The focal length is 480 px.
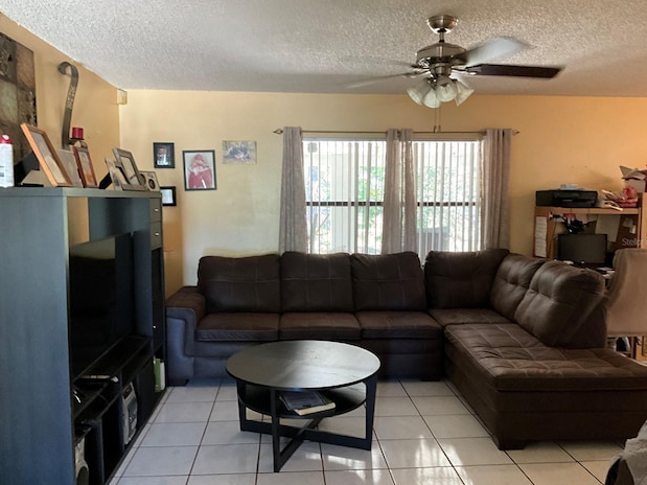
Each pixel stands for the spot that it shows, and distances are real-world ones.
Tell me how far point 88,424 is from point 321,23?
7.46 feet

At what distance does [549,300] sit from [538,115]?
2.09 m

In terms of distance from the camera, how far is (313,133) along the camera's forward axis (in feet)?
14.0

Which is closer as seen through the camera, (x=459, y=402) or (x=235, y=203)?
(x=459, y=402)

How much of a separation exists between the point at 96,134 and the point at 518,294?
344 cm

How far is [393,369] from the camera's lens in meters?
3.56

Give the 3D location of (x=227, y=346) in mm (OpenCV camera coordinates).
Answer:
(-701, 758, 3470)

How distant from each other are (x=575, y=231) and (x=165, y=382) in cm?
373

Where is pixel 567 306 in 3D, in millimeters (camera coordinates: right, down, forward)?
(1543, 407, 2999)

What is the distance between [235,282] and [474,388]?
79.9 inches

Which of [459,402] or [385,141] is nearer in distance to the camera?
[459,402]

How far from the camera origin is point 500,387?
2.58m

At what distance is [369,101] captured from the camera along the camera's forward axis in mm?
4303

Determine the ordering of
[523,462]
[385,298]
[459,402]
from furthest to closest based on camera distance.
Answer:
[385,298] → [459,402] → [523,462]

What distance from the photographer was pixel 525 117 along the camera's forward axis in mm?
4413

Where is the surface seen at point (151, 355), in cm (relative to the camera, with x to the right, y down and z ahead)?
(-110, 72, 303)

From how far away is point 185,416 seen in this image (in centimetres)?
305

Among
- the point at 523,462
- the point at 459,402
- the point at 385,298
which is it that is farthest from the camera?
the point at 385,298

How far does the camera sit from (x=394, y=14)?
239cm

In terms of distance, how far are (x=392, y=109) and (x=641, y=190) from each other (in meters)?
2.32

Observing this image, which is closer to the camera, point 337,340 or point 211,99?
point 337,340

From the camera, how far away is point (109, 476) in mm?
2321

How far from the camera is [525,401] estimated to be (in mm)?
2585
